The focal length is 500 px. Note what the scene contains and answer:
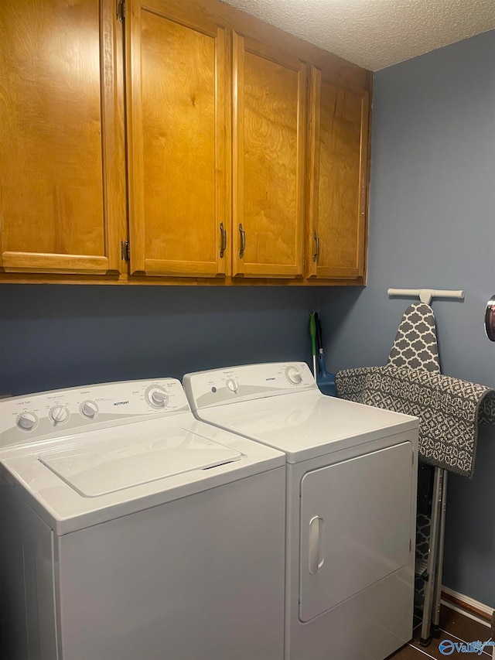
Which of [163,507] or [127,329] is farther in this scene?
[127,329]

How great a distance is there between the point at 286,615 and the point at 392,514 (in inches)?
21.6

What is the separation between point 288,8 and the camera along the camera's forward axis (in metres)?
1.79

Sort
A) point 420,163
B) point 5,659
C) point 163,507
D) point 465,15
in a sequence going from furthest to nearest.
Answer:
point 420,163
point 465,15
point 5,659
point 163,507

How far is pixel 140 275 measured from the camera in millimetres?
1648

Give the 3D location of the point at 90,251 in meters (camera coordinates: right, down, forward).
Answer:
(-0.48, -0.24, 1.52)

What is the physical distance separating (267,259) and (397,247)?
719 millimetres

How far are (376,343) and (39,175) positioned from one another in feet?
5.61

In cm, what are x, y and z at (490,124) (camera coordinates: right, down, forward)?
(97, -82, 199)

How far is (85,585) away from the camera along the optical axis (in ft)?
3.73

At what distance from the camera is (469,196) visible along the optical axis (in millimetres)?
2086

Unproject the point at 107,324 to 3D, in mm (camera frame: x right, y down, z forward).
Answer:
(-549, -21, 1955)

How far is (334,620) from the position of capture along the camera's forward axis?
5.53 feet

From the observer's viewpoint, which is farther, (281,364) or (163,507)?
(281,364)

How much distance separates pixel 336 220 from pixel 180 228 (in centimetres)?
87

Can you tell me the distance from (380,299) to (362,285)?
0.39 ft

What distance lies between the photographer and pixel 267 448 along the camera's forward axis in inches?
61.5

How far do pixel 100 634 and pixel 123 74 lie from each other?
5.08 feet

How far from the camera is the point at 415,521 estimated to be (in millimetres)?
1990

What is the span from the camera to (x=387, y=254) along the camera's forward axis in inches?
93.8

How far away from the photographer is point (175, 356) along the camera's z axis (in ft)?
7.09

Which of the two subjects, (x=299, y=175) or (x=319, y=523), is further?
(x=299, y=175)

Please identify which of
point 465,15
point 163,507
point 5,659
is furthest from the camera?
point 465,15
